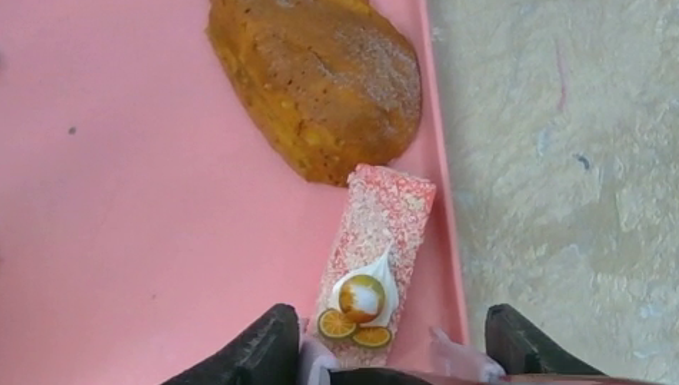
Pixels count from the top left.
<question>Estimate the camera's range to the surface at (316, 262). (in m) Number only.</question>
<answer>0.227</answer>
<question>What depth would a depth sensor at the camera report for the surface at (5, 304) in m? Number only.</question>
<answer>0.231</answer>
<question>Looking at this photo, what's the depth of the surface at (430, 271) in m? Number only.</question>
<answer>0.223</answer>
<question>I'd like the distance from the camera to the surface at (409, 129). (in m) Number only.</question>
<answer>0.225</answer>
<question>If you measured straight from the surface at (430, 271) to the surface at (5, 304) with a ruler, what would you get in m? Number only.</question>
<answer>0.154</answer>
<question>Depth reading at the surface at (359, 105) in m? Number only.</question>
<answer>0.210</answer>
